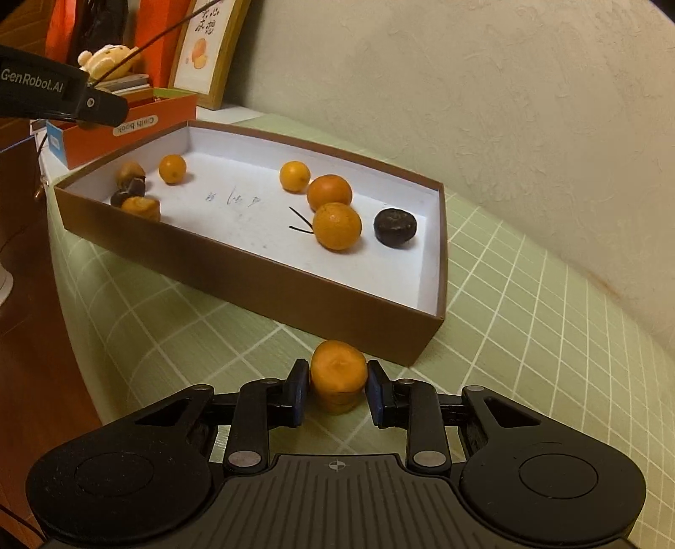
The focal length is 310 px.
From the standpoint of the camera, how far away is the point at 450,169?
17.11 inches

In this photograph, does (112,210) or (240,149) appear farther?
(240,149)

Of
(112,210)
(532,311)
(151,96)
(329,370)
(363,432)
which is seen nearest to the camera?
(329,370)

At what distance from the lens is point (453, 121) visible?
39.3 cm

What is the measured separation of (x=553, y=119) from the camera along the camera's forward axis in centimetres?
30.3

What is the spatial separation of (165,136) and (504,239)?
0.44 metres

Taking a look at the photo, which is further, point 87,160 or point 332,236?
point 87,160

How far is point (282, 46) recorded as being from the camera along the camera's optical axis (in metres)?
0.48

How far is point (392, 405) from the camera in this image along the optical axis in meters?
0.10

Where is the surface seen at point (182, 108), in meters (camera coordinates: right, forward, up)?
(-0.253, 0.406, 0.298)

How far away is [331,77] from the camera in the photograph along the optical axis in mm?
463

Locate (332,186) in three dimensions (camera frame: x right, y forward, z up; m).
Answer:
(-0.005, 0.273, 0.094)

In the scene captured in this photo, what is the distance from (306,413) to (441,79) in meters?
0.46

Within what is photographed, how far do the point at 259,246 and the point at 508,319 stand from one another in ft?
0.72

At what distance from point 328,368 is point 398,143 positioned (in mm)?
440

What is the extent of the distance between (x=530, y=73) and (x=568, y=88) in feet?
0.18

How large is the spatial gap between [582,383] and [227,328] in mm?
290

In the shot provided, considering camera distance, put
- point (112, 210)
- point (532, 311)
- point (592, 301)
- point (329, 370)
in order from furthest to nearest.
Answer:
point (592, 301), point (532, 311), point (112, 210), point (329, 370)

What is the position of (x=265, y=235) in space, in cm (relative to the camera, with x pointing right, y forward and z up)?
(-6.1, 25.5, 4.7)

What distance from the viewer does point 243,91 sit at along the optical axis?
1.920 feet

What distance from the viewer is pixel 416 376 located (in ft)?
0.61

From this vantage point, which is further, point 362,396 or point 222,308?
point 222,308

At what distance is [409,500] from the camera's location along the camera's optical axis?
0.05 m
